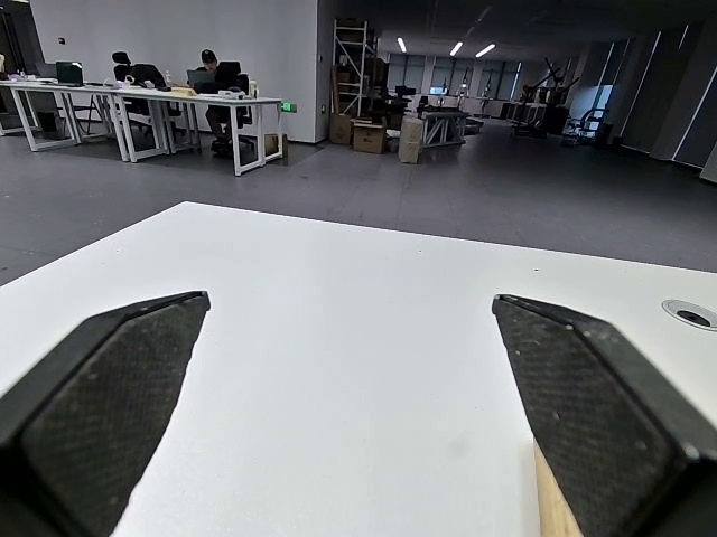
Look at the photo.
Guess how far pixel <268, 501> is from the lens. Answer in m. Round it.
0.19 m

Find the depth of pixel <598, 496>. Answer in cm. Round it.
6 cm

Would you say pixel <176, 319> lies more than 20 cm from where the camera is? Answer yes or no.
No

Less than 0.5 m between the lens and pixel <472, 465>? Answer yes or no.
Yes

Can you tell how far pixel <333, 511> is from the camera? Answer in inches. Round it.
7 in

